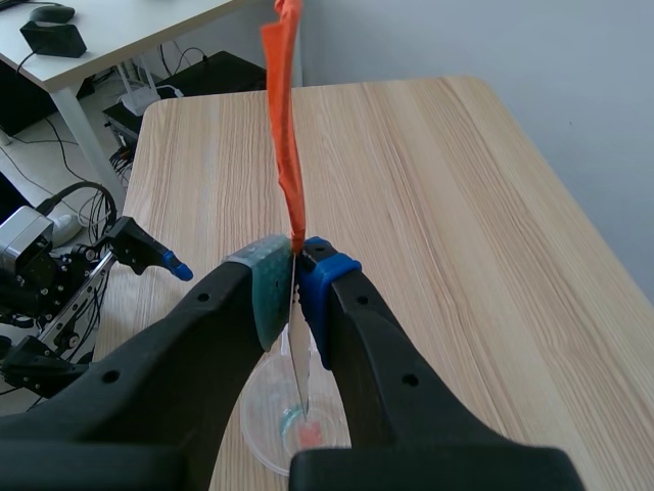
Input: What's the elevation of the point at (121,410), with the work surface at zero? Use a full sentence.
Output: Measured up from the work surface, the point at (121,410) is at 32.8 cm.
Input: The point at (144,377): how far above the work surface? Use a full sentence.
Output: Measured up from the work surface, the point at (144,377) is at 32.5 cm.
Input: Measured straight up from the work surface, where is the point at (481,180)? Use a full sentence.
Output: The point at (481,180) is 0.0 cm above the work surface.
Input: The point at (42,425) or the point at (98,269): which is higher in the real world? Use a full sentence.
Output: The one that's higher is the point at (42,425).
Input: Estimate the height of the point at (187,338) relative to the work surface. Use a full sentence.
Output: Measured up from the work surface, the point at (187,338) is at 31.9 cm.
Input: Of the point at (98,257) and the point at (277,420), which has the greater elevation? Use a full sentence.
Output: Of the point at (98,257) and the point at (277,420), the point at (98,257) is higher.
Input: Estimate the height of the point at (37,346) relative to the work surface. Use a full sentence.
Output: Measured up from the work surface, the point at (37,346) is at 8.2 cm.
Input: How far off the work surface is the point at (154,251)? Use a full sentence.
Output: The point at (154,251) is 8.1 cm above the work surface.
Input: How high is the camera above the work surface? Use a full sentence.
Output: The lens's height over the work surface is 38.9 cm.
